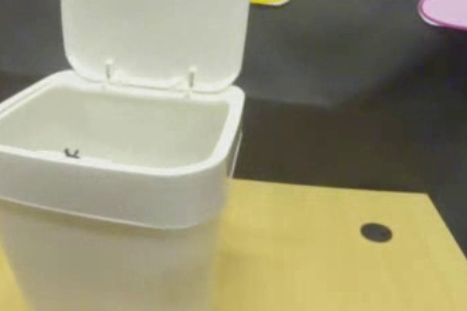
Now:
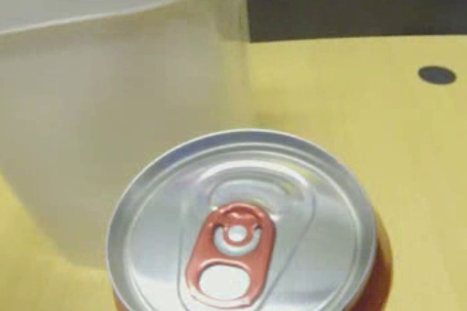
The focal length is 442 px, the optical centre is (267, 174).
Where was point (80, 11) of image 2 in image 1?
[121, 210]
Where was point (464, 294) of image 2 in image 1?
out of view
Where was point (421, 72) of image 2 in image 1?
[364, 228]
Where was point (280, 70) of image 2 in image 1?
[246, 210]
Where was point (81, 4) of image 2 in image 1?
[124, 206]
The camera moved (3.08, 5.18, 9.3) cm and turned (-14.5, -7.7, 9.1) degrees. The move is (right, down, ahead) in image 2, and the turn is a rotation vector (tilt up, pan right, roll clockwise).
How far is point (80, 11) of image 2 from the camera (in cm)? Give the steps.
Same point in image 1: (121, 210)
Lens distortion: too large to triangulate
Depth ≈ 17.3 cm
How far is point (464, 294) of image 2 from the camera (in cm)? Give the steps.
Same point in image 1: out of view, so can't triangulate
Depth ≈ 28.9 cm
